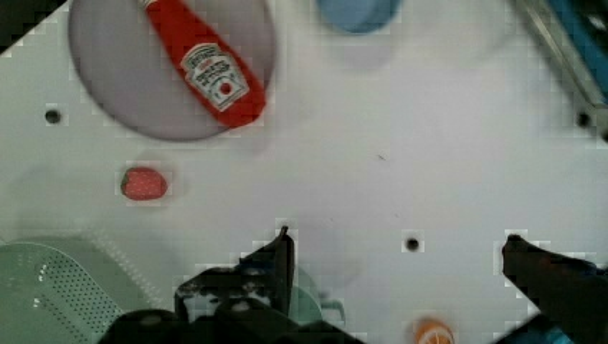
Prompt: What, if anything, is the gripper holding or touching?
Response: Nothing clearly visible

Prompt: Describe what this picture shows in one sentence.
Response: A robot gripper's dark fingers reach over a white table with a ketchup bottle on a round plate, a small strawberry, a perforated basket and a few other items.

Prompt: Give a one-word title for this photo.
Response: Tabletop

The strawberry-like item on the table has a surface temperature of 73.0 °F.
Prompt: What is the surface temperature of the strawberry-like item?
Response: Its surface temperature is 73.0 °F.

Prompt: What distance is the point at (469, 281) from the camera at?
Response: In camera coordinates, the point at (469, 281) has a depth of 0.529 m.

